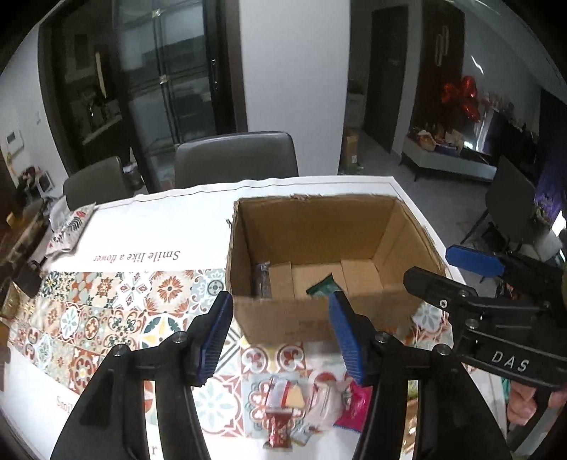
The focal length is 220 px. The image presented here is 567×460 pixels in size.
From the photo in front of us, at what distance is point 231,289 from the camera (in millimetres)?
186

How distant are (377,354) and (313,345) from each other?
0.241 metres

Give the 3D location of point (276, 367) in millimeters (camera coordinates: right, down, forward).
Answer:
(-6, 176, 266)

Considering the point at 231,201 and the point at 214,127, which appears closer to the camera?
the point at 231,201

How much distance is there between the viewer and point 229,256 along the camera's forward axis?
0.209 meters

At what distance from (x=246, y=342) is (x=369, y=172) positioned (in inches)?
85.00

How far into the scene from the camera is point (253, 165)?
1.962 feet

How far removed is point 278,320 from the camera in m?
0.208

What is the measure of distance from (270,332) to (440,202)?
2.212 meters

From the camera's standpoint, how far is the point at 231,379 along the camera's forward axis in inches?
9.98

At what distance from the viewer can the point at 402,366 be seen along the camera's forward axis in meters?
0.060

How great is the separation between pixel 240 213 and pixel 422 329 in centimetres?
34.2

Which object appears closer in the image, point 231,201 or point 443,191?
point 231,201

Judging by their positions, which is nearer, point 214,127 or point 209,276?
point 209,276

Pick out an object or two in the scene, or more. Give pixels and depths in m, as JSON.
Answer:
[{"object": "dark packet", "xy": [261, 280], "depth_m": 0.339}, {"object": "table cloth", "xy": [142, 304], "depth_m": 0.329}]

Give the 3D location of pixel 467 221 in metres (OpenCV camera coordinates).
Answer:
(1.808, -0.189, 1.527)

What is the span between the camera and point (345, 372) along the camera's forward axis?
0.840ft

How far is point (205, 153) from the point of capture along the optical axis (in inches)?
22.73
